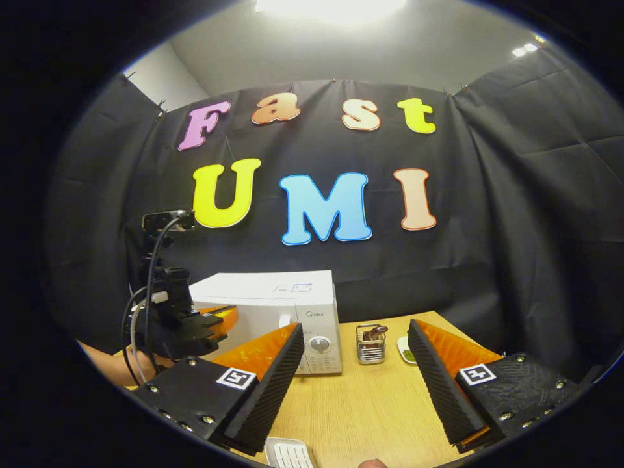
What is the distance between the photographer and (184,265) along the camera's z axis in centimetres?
80.9

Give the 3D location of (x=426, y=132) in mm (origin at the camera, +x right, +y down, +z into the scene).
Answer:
(514, -566, 777)

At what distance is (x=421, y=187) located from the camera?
76.8 cm

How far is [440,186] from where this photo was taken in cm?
75.9

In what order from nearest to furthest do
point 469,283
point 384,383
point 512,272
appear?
point 384,383 < point 512,272 < point 469,283

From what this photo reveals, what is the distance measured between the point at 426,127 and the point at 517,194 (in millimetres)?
564

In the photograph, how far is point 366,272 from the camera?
0.764 metres

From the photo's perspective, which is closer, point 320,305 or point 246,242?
point 320,305

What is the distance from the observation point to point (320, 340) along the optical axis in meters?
0.384

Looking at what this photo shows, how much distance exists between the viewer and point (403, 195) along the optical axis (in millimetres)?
771

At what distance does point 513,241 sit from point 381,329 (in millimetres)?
691

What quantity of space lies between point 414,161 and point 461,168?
9.74 inches

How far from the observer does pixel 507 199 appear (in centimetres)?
56.3

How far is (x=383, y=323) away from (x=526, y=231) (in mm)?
707

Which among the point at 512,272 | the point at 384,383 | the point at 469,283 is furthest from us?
the point at 469,283

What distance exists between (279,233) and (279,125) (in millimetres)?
545

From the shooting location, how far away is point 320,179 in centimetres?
79.7

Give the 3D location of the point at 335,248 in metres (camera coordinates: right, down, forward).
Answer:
(0.087, 0.063, 0.781)

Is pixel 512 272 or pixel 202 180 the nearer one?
pixel 512 272

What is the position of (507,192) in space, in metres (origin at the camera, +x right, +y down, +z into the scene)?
(0.785, -0.207, 0.559)

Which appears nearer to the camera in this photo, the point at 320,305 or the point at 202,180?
the point at 320,305

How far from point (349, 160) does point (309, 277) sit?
1.793 ft

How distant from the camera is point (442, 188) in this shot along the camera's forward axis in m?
0.758
